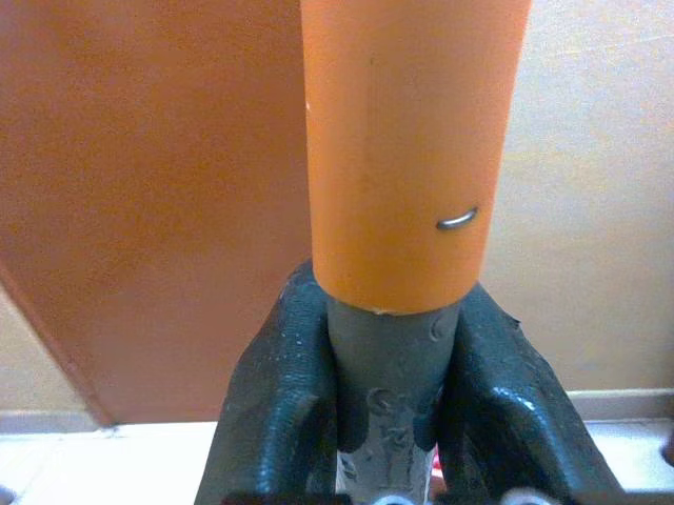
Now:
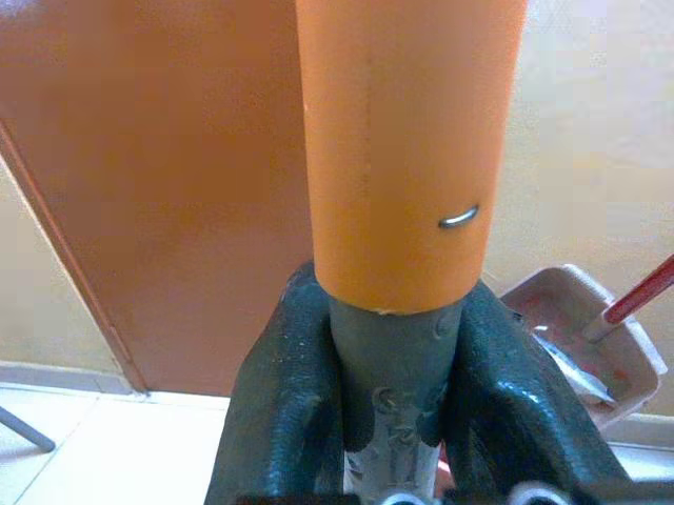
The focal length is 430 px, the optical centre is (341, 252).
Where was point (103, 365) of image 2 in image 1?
[63, 404]
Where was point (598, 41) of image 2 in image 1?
hidden
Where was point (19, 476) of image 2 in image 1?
out of view
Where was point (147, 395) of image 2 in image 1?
[115, 429]
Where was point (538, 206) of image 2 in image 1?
hidden
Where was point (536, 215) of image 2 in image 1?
hidden
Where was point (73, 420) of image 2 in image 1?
[34, 467]
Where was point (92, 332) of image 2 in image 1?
[49, 371]
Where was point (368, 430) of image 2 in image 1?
on the gripper
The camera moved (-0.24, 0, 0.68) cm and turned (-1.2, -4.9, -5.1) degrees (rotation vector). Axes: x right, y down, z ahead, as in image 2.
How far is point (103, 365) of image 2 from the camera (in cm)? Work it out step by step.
Same point in image 1: (63, 404)
Lens distortion: small
With the camera's turn undone = (63, 404) rotated by (1.2, 4.9, 5.1) degrees = (103, 364)
Parallax in y = 364 - 365 = -1 px, too small to triangulate
Depth: about 106.4 cm
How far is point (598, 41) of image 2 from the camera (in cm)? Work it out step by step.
Same point in image 1: hidden, so can't triangulate
Depth: about 51.0 cm
